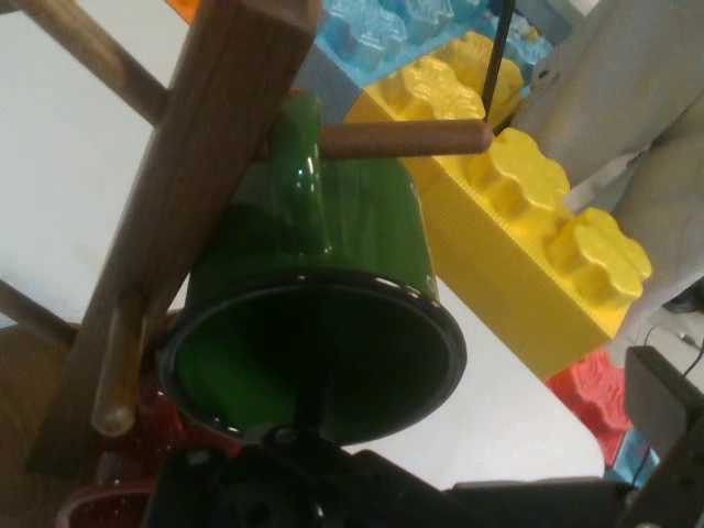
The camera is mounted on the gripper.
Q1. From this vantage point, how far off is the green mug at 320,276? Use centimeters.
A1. 16.5 cm.

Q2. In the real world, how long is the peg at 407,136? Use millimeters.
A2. 43 mm.

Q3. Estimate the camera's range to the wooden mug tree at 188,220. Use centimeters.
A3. 17.8 cm.

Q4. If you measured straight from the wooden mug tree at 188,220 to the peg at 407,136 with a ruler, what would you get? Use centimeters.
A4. 6.2 cm.

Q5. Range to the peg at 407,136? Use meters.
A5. 0.168 m.

